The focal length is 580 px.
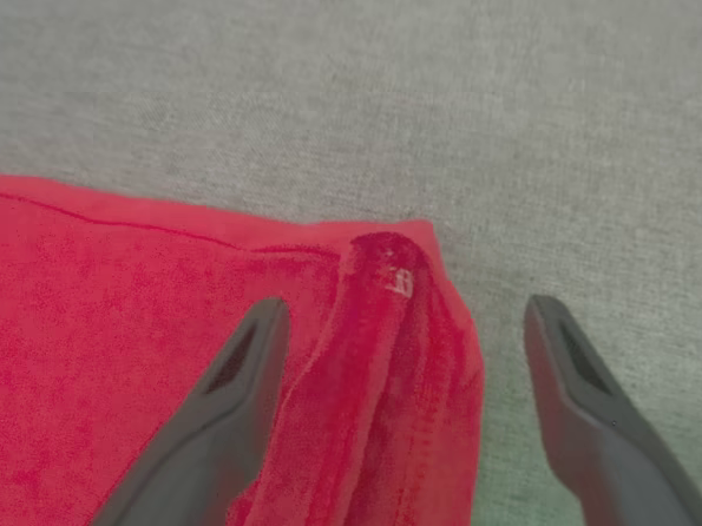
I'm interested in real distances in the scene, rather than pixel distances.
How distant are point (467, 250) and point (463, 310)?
23 mm

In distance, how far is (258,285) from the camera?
0.494 ft

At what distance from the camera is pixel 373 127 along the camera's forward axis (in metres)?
0.180

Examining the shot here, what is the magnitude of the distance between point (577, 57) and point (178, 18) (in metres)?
0.140

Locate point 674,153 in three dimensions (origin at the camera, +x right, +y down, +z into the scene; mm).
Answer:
(102, -34, 173)

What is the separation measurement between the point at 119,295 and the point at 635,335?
134 mm

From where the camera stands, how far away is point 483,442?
14.1 cm

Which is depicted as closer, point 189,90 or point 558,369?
point 558,369

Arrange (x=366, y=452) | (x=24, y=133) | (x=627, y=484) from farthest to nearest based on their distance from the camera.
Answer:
(x=24, y=133), (x=366, y=452), (x=627, y=484)

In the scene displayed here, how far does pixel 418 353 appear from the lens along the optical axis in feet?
0.464

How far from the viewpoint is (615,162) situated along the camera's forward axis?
0.565 feet

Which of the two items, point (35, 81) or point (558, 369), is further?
point (35, 81)

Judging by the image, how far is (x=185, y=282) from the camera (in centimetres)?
15.2

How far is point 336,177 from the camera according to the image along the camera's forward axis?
0.567 feet

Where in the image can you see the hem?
[395, 262]

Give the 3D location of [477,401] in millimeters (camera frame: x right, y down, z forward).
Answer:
(30, 33, 140)

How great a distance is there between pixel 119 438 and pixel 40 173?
0.086 metres

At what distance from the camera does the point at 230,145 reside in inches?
7.04
